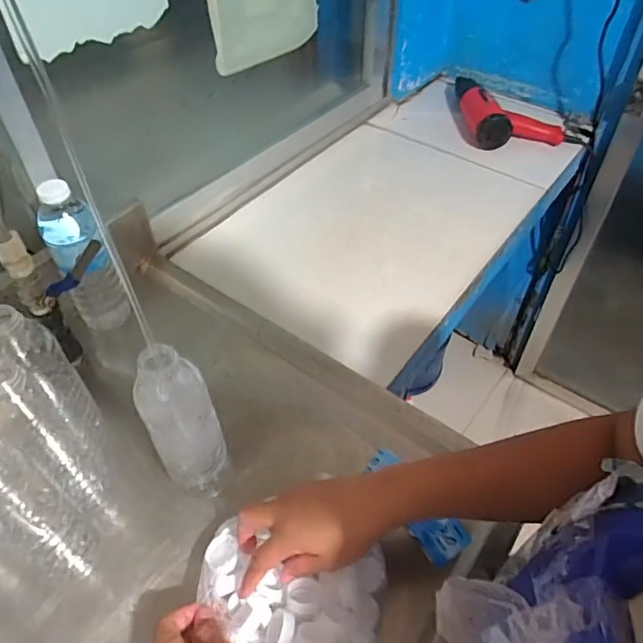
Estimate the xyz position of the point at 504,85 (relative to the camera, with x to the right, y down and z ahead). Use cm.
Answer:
(42.6, -55.0, 118.1)

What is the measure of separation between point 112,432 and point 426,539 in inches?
14.28

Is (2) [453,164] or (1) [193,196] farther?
(2) [453,164]

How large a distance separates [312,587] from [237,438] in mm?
191

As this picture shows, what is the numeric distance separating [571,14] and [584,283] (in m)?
1.205

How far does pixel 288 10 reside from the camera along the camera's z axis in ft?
2.670

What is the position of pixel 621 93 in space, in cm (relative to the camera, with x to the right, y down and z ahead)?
(62.2, -47.2, 104.5)

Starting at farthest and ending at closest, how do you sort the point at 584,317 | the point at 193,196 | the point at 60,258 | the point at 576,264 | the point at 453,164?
1. the point at 584,317
2. the point at 576,264
3. the point at 453,164
4. the point at 193,196
5. the point at 60,258

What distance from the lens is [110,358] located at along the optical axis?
0.749 meters

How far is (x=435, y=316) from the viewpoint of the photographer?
30.51 inches

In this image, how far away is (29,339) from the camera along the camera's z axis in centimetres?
47.8

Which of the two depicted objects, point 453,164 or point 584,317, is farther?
point 584,317

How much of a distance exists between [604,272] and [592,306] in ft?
0.476

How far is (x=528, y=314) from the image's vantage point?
1565mm

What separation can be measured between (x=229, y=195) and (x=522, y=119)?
2.027 feet

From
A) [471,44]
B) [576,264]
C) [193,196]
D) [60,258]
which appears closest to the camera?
[60,258]

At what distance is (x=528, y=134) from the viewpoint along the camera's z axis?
1.050 meters

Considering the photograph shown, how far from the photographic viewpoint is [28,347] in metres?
0.479

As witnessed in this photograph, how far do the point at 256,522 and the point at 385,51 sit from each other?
42.65 inches

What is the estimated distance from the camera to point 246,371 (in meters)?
0.661

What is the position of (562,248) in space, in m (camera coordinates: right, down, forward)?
(0.625, -0.190, 1.329)

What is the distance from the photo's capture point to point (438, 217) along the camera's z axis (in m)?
0.939

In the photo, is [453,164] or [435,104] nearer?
[453,164]
